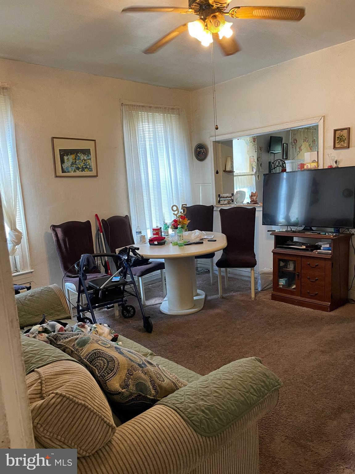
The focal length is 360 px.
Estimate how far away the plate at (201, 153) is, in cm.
543.7
